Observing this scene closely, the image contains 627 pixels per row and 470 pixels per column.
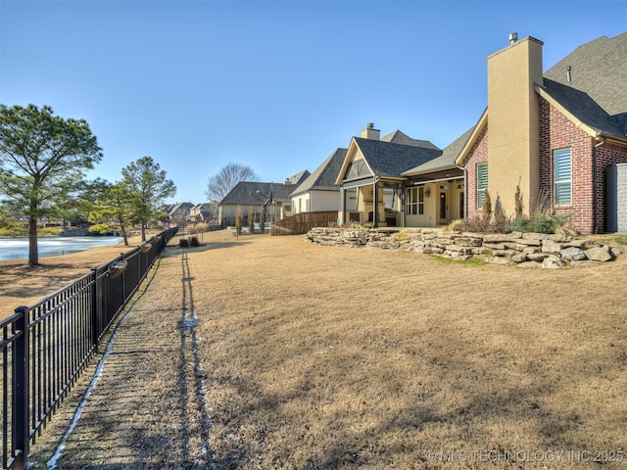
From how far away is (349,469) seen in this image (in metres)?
2.10

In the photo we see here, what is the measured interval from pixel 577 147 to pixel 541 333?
820 centimetres

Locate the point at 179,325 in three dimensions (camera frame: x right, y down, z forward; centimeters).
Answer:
(-211, 143, 514)

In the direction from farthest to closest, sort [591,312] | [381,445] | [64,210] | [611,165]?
[64,210] → [611,165] → [591,312] → [381,445]

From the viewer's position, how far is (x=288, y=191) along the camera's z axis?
41969mm

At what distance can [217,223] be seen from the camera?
43.8 m

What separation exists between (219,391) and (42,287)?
1280cm

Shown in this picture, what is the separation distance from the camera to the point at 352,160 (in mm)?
19219

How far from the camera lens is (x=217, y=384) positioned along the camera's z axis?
10.6 feet

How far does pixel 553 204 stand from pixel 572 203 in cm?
52

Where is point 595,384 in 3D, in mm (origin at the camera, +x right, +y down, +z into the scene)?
(2524, 1339, 2920)

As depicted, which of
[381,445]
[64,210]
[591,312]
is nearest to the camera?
[381,445]

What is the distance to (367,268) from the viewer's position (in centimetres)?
912

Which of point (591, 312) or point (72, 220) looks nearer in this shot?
point (591, 312)

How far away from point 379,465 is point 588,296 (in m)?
4.94

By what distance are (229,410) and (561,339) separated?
3.76 metres

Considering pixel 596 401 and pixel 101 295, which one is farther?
pixel 101 295

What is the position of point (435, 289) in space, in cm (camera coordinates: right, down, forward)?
(237, 106, 632)

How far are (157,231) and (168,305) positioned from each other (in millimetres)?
40982

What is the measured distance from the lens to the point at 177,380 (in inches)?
132

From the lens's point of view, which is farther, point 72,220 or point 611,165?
point 72,220

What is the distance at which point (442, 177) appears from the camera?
14.5 metres

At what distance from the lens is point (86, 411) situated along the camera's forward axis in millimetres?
2838
